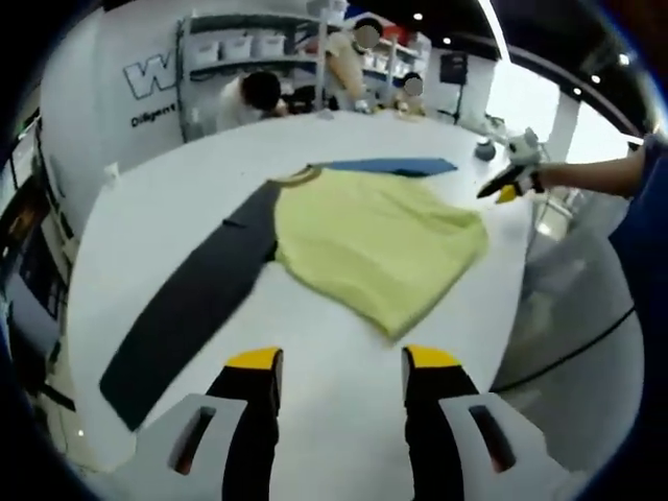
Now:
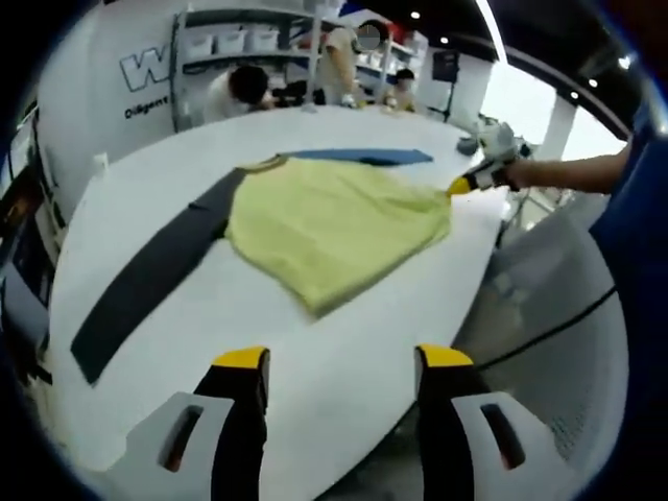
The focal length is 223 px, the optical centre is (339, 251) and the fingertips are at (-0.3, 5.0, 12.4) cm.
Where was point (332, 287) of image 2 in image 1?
[405, 311]
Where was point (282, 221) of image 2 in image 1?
[335, 241]
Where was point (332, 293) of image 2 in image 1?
[406, 318]
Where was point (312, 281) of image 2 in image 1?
[385, 306]
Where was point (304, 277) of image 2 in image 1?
[375, 302]
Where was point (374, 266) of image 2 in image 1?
[435, 287]
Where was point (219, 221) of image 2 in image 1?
[268, 242]
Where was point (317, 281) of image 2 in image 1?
[390, 305]
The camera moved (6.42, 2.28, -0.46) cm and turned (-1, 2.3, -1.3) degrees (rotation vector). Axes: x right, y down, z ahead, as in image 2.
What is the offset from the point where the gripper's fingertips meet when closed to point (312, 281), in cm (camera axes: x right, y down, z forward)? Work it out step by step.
In image 1: (385, 306)
Lens distortion: small
Without the rotation = (385, 306) rotated by (1, -2.3, 1.3) degrees = (374, 302)
Shift in x = 374 − 312 = 62 px
Pixels from centre = 374 − 339 = 35 px
Depth = (focal length × move right − pixels from centre × move ahead) / shift = (223 × 6.42 − 35 × (-0.46)) / 62 = (1431.66 − (-16.1)) / 62 = 1447.76 / 62 = 23.4 cm
Right of the camera = (x − centre x) × depth / focal length = (312 − 339) × 23.4 / 223 = -2.8 cm
Down from the camera = (y − centre y) × depth / focal length = (281 − 251) × 23.4 / 223 = 3.1 cm
From the fingertips = (right, down, depth) − fingertips = (-2.8, 3.1, 23.4) − (-0.3, 5.0, 12.4) = (-2.5, -1.9, 11.0) cm
Between the fingers? no
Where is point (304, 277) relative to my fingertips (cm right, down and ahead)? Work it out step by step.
In image 1: (375, 302)
Lens distortion: small
Without the rotation = (375, 302) rotated by (1, -2.3, 1.3) degrees = (365, 298)
Shift in x = 365 − 304 = 61 px
Pixels from centre = 365 − 339 = 26 px
Depth = (focal length × move right − pixels from centre × move ahead) / shift = (223 × 6.42 − 26 × (-0.46)) / 61 = (1431.66 − (-11.96)) / 61 = 1443.62 / 61 = 23.7 cm
Right of the camera = (x − centre x) × depth / focal length = (304 − 339) × 23.7 / 223 = -3.7 cm
Down from the camera = (y − centre y) × depth / focal length = (277 − 251) × 23.7 / 223 = 2.8 cm
From the fingertips = (right, down, depth) − fingertips = (-3.7, 2.8, 23.7) − (-0.3, 5.0, 12.4) = (-3.4, -2.2, 11.3) cm
Between the fingers? no
